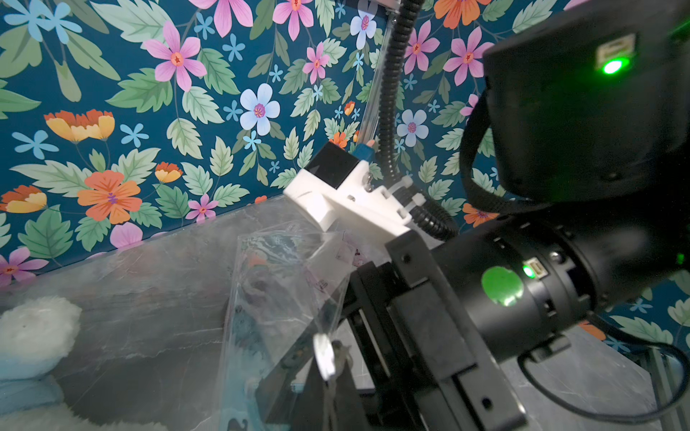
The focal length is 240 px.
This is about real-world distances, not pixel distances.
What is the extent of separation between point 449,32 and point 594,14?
0.59 meters

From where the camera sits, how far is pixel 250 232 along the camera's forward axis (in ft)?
1.53

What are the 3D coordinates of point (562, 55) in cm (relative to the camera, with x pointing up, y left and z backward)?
(4.6, -7.0, -7.3)

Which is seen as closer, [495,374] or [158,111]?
[495,374]

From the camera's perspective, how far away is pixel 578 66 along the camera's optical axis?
0.240 feet

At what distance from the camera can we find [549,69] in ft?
0.25

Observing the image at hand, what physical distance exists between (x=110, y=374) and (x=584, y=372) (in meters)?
0.68

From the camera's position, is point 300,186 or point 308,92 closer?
point 300,186

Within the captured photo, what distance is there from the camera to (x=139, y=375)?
0.880 ft

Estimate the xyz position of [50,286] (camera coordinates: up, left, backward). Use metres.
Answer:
(-0.086, 0.373, -0.316)

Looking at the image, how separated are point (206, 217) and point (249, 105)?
0.734 feet

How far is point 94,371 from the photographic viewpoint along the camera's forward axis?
0.859 feet

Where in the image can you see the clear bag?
(284, 283)

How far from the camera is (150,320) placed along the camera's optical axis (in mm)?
314

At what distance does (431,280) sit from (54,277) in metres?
0.48

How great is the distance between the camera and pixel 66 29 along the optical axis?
25.7cm

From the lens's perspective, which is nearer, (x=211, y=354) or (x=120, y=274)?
(x=211, y=354)

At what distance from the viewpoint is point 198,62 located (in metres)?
0.35
